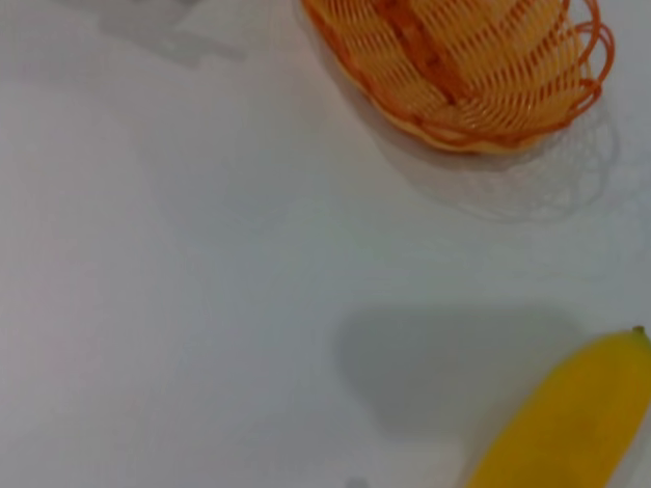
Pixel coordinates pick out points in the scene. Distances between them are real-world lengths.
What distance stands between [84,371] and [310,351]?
86mm

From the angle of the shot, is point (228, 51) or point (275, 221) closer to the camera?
point (275, 221)

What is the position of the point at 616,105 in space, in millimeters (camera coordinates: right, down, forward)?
(146, -70, 318)

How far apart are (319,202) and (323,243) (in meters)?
0.020

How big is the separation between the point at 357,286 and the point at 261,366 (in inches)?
2.05

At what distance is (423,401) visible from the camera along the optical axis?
0.800ft

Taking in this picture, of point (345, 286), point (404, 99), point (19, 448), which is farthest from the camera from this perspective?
point (404, 99)

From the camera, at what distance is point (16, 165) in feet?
0.913

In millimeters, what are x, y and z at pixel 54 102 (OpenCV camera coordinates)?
(-125, -65, 295)

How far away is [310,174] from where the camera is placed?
0.941 ft

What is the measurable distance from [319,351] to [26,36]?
0.211 meters

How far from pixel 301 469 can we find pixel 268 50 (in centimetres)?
20.1

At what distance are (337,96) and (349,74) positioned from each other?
3.4 centimetres

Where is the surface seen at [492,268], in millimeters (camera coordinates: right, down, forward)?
(72, 11, 272)

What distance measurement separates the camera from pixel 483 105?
302 millimetres

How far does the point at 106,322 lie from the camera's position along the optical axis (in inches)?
9.82

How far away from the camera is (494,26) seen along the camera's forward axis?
31.6cm

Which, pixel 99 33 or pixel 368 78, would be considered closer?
pixel 368 78

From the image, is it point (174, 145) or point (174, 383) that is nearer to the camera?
point (174, 383)

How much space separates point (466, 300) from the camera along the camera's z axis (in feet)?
0.867

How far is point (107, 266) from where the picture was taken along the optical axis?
26.0cm

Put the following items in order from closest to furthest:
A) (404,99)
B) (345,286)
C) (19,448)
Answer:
(19,448)
(345,286)
(404,99)

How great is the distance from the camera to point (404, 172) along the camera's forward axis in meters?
0.291
